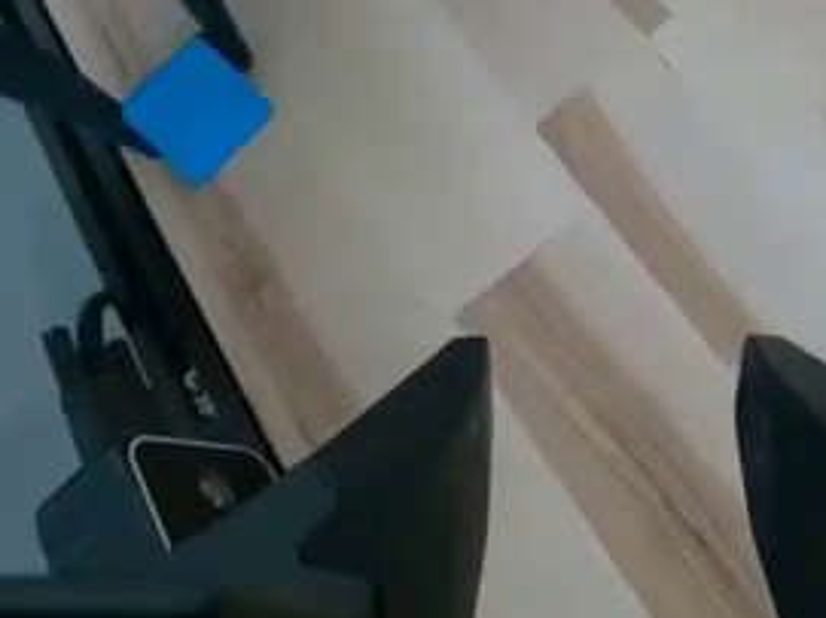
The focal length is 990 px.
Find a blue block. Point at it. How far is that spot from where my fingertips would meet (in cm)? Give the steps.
Where the fingertips would meet: pixel (613, 380), depth ≈ 10.9 cm
Blue block: pixel (196, 105), depth ≈ 28.3 cm
Forward = object depth − fingertip depth = 28.3 − 10.9 = 17.4 cm
Right of the fingertips ≈ -10.3 cm
Down from the fingertips ≈ -5.0 cm
Total distance = √(forward² + right² + down²) = √(17.4² + (-10.3)² + (-5.0)²) = 20.8 cm
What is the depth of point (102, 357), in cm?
23.4
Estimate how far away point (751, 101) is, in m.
0.231
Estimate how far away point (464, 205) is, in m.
0.251
